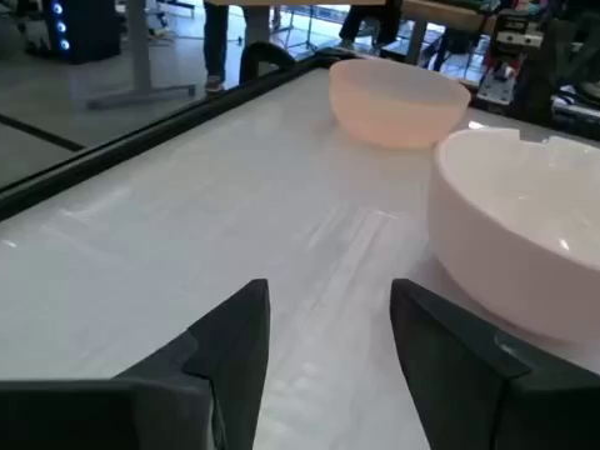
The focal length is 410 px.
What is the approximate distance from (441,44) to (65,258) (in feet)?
9.845

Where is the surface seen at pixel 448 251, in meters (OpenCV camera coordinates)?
(0.096, 0.018, 0.263)

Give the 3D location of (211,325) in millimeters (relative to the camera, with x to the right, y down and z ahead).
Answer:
(-17, 19, 77)

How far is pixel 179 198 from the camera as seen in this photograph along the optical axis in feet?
1.166

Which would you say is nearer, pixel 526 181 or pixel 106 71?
pixel 526 181

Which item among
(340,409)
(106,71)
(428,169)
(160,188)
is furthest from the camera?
(106,71)

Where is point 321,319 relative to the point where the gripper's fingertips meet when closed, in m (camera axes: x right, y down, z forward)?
(0.006, 0.041, 0.155)

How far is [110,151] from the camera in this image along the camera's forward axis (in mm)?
382

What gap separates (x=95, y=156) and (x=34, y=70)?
313.7cm

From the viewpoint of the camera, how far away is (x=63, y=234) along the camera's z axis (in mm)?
298

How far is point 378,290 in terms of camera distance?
0.962 ft

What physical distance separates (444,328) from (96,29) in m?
3.679

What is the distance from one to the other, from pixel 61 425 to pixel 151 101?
282.7 centimetres

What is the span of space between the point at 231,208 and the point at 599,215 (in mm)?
288

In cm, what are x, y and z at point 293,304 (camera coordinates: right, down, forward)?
(-0.5, 5.4, 27.2)

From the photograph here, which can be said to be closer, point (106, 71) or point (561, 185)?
point (561, 185)

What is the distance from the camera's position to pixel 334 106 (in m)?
0.484

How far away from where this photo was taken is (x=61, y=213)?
12.47 inches

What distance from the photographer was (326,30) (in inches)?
181.38

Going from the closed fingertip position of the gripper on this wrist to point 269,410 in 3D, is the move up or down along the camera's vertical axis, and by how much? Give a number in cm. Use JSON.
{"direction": "down", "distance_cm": 7.7}

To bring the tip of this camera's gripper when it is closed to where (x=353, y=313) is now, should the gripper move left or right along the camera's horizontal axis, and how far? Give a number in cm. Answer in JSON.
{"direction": "right", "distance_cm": 2.8}

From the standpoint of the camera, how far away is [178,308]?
0.256 meters

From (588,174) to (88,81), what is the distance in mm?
3104

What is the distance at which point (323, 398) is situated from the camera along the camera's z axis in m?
0.219

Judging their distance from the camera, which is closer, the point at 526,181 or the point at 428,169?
the point at 526,181

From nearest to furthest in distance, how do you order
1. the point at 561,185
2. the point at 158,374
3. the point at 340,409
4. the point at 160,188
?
the point at 158,374, the point at 340,409, the point at 561,185, the point at 160,188

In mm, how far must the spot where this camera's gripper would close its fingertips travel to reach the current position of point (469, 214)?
152
